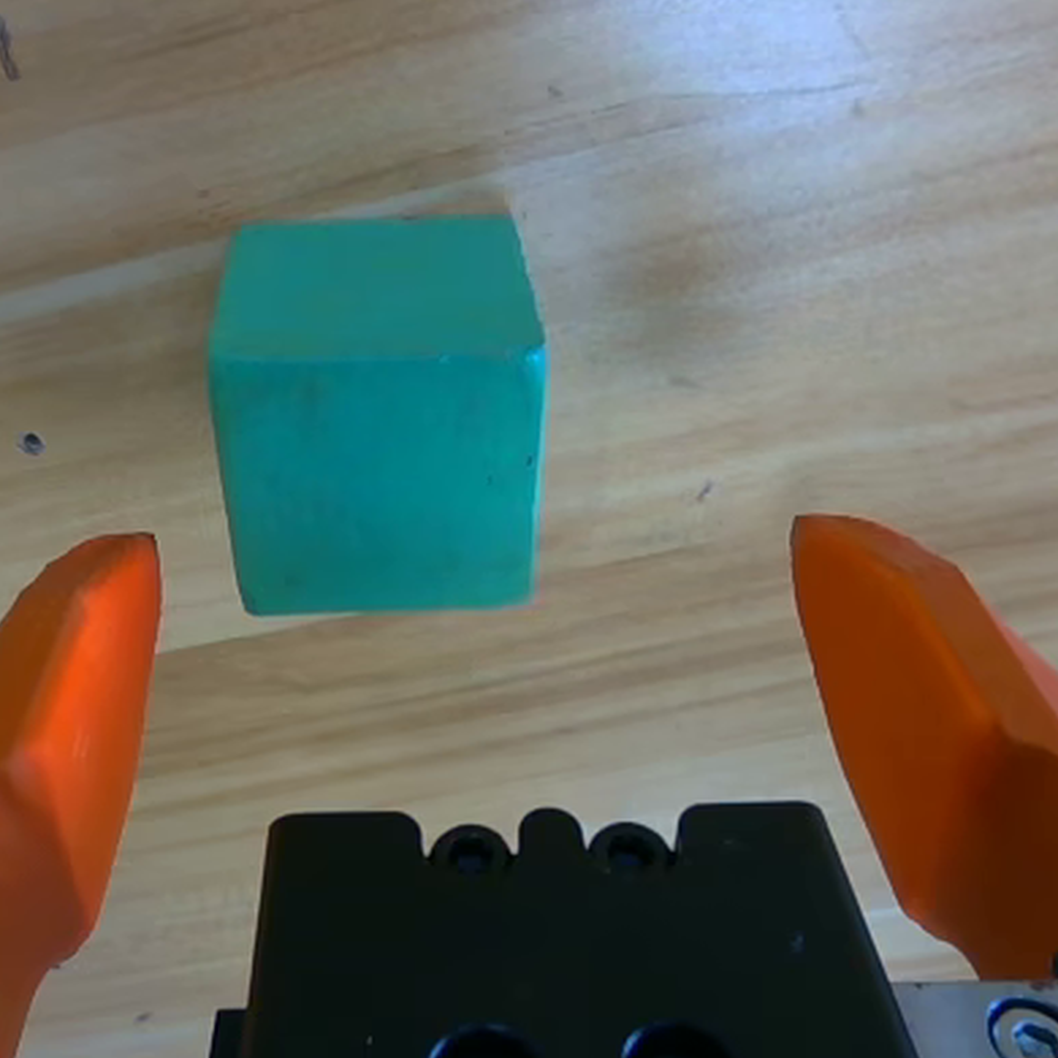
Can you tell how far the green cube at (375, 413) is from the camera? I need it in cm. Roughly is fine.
13
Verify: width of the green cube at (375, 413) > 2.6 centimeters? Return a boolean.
True
